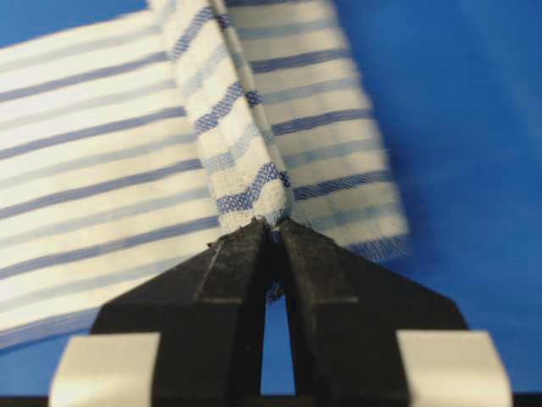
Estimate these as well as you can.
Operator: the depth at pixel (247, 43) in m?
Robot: about 0.237 meters
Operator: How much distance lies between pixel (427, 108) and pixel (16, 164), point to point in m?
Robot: about 0.173 meters
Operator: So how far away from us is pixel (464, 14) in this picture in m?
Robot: about 0.239 meters
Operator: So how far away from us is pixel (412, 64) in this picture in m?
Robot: about 0.237 meters
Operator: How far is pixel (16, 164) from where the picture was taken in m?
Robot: about 0.228 meters
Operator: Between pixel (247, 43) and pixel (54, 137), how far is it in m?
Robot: about 0.091 meters
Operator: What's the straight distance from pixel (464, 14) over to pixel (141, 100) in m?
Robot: about 0.144 meters
